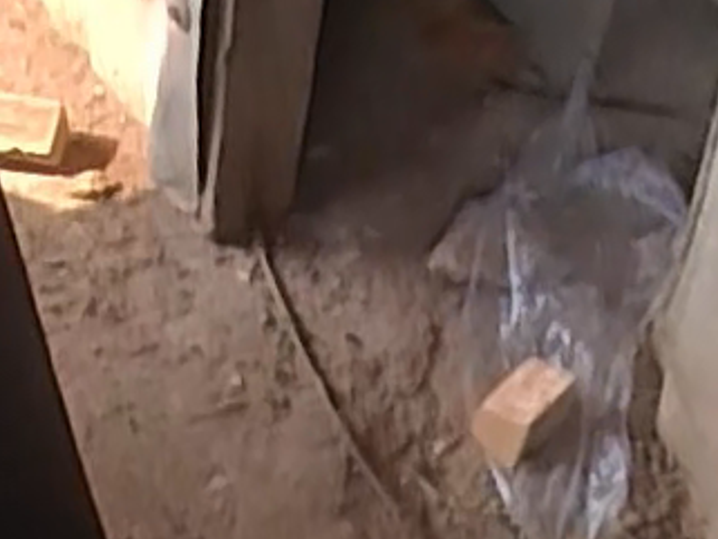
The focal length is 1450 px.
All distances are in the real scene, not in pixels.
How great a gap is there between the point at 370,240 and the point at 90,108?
0.570 ft

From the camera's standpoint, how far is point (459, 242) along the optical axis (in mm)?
754

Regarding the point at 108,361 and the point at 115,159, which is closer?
the point at 108,361

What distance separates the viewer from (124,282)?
2.415ft

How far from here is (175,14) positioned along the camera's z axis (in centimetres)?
65.5

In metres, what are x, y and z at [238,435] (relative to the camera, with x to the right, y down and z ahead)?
(-0.056, 0.077, 0.679)

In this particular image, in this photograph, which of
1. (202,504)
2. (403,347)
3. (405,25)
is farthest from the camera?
(405,25)

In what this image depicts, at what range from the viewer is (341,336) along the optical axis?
2.372 ft

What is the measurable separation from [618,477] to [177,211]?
0.261 meters

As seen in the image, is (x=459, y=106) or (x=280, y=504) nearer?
(x=280, y=504)

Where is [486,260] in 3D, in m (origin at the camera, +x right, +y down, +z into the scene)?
(0.066, -0.005, 0.757)

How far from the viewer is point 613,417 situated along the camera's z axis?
0.709 metres

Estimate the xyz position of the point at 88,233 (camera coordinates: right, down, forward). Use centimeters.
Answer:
(-14.1, -1.9, 75.2)

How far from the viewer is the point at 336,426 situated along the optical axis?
69.2cm

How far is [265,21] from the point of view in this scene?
630 millimetres

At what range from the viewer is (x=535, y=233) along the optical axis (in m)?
0.747

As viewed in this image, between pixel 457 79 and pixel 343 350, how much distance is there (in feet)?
0.631

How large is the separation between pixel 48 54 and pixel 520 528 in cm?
37.1

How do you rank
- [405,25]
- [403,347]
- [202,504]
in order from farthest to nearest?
[405,25], [403,347], [202,504]

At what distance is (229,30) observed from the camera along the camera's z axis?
25.18 inches

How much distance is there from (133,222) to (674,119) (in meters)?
0.302

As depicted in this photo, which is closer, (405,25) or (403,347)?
(403,347)

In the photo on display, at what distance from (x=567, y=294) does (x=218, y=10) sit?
232 mm
